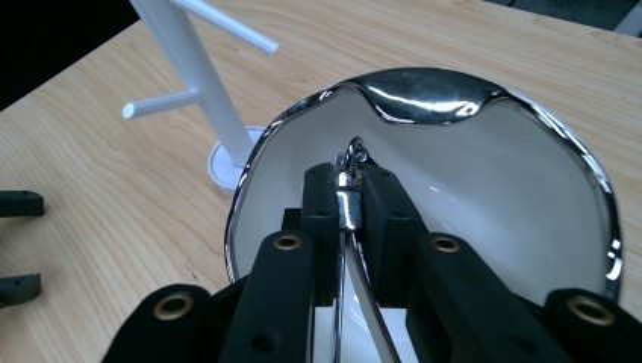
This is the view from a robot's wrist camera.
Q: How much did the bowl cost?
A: The photo can't show what the bowl cost.
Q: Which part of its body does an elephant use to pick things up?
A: Its trunk
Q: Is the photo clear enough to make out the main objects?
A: Yes, the main objects are easy to make out, though the picture is a little soft and grainy.
Q: Looking at this photo, what's the depth of the shiny bowl seen at (529,197)?
A: about 12.3 cm
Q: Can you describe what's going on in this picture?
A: A black gripper is holding a shiny metal object with a loop at its end, above a pale bowl with a chrome-like rim. The bowl sits on a light wood-grain surface, next to a white stand with pegs sticking out of it.
